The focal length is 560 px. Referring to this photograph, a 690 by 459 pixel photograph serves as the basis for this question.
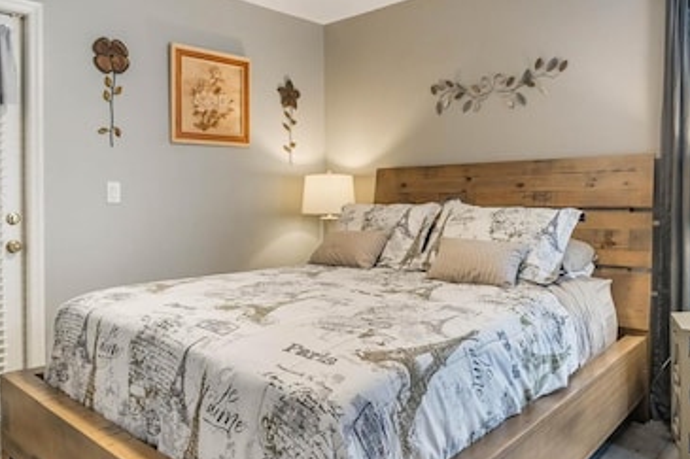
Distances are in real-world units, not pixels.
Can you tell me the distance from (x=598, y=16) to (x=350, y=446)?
9.04 feet

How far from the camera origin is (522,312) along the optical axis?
1979mm

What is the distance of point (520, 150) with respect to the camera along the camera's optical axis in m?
3.32

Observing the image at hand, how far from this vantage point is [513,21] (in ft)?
10.8

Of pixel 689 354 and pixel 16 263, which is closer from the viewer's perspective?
pixel 689 354

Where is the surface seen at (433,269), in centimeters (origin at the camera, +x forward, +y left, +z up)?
(268, -43, -19)

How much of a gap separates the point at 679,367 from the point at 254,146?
2.87 m

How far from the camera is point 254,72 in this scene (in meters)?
3.94

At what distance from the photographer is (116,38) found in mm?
3240

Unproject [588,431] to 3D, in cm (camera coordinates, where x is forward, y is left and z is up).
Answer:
(212, -93, -77)

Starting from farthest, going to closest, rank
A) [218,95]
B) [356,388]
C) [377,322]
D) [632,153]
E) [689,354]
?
[218,95] → [632,153] → [689,354] → [377,322] → [356,388]

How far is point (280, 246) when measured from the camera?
4.15 metres

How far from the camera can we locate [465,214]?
115 inches

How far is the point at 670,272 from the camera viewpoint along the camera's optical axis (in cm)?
271

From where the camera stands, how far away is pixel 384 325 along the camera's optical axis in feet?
5.61

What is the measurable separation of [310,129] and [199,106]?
3.25 feet

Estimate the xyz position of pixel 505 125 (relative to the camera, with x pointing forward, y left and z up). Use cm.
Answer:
(338, -99, 64)

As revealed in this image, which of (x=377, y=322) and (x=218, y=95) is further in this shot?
(x=218, y=95)

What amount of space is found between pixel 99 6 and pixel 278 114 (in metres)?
1.38

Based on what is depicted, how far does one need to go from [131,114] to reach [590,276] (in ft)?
8.98

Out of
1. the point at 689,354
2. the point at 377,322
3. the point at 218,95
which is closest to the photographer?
the point at 377,322

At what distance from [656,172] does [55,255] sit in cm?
319

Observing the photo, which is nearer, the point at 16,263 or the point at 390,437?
the point at 390,437
